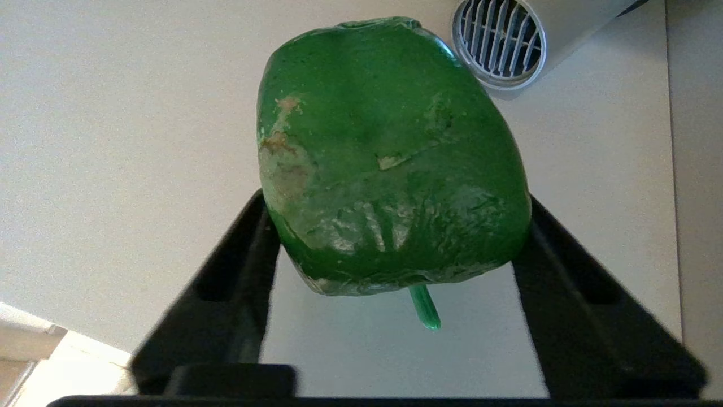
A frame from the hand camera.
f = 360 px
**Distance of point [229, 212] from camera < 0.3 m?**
Yes

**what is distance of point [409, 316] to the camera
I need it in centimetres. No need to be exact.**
That's 16 cm.

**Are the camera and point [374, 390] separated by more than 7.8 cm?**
Yes

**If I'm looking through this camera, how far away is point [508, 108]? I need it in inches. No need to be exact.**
I'd estimate 9 in.

